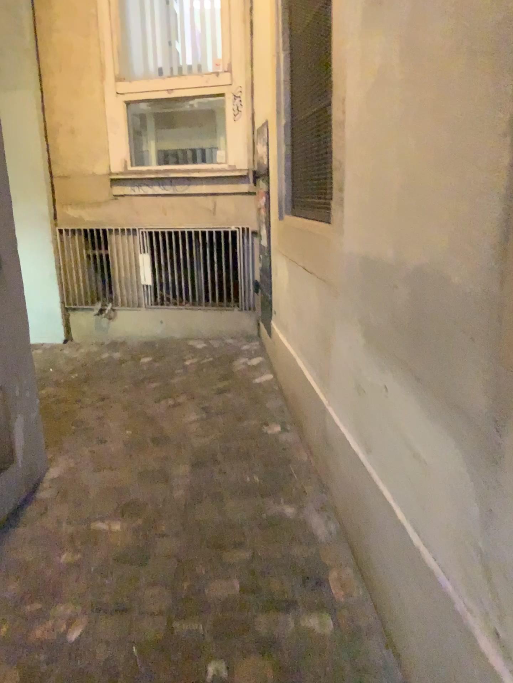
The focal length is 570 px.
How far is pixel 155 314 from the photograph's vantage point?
436 cm

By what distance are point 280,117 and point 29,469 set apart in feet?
6.41

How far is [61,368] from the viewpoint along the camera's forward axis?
374 centimetres

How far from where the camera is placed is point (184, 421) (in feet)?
9.14

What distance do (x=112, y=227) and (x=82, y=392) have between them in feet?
4.95

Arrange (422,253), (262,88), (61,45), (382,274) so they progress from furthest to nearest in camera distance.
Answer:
(61,45)
(262,88)
(382,274)
(422,253)

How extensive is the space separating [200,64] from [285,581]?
3742mm

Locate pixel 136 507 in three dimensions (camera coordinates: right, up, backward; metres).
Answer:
(-0.44, -0.63, -2.07)

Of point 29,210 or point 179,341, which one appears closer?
point 179,341

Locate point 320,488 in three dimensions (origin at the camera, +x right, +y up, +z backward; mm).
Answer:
(245, -580, -2125)

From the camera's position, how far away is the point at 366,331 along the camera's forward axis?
1.55 metres

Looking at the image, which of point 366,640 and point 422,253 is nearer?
point 422,253

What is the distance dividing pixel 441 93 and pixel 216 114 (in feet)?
10.8

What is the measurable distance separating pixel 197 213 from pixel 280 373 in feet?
5.46

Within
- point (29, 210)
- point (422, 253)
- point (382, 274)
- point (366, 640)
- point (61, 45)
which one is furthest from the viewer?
point (29, 210)

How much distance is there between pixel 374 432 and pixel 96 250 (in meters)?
3.33

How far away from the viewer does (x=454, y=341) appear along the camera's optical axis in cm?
102

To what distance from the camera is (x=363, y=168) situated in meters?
1.47

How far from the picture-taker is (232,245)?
4062mm

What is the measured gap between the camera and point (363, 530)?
1643 mm

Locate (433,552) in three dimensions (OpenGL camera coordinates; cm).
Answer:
(36, -45, -116)

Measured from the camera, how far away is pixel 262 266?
3545 mm
